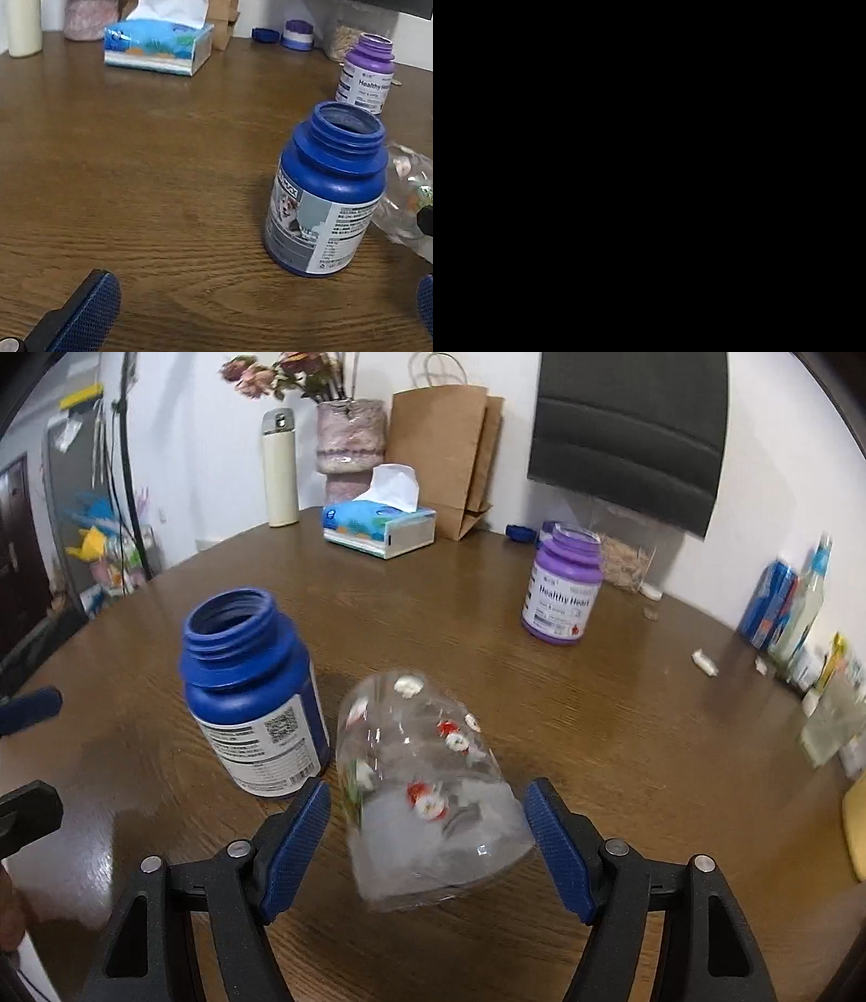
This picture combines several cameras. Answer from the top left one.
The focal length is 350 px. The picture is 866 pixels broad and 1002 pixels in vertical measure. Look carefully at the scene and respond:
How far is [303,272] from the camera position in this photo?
0.208m

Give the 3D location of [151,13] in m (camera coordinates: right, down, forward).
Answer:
(-0.101, -0.233, 0.470)

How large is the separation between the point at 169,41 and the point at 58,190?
258mm

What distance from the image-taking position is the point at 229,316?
7.39 inches

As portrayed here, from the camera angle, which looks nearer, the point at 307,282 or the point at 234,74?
the point at 307,282

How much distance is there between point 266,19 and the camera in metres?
0.636

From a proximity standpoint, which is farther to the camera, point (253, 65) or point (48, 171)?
point (253, 65)

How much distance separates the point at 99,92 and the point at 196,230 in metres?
0.248

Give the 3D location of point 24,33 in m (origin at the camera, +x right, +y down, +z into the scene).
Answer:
(-0.322, -0.226, 0.482)

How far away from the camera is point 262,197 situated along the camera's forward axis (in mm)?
273

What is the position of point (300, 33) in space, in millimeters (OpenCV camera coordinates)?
(151, -266, 607)

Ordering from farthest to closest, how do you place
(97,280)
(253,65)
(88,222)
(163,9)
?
(253,65) > (163,9) > (88,222) > (97,280)

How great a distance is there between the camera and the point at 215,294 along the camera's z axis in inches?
7.85

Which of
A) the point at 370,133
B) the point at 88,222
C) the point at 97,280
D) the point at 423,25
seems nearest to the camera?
the point at 97,280

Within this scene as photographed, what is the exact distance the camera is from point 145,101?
38.6 cm

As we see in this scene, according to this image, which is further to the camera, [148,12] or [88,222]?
[148,12]

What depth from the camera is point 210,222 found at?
0.809 feet

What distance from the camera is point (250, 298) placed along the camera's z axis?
199 mm

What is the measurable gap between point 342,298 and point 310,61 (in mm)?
459

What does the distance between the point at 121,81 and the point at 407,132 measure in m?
0.367

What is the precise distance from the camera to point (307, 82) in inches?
18.90

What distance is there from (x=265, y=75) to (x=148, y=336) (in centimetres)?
40.2

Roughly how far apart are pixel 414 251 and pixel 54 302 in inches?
9.50
